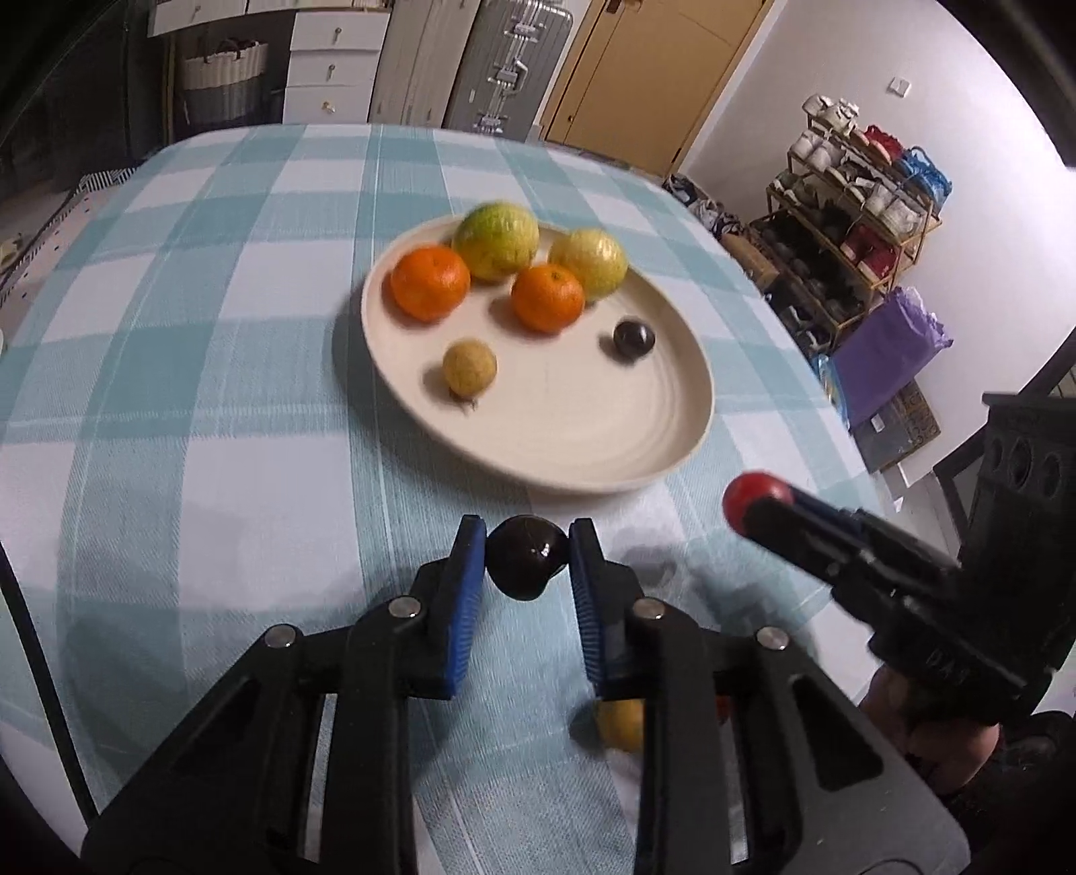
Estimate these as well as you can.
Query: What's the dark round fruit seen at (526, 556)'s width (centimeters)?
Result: That'd be about 2.4 centimeters.
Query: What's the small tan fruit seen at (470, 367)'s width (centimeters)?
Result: That'd be about 2.7 centimeters.
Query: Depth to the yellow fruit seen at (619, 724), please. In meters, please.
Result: It's about 0.124 meters away.
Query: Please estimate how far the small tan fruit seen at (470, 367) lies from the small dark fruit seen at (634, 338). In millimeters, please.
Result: About 118 millimeters.
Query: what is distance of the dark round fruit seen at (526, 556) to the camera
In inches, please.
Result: It's 4.8 inches away.
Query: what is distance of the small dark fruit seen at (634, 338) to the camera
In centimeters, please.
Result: 25.6 centimeters.
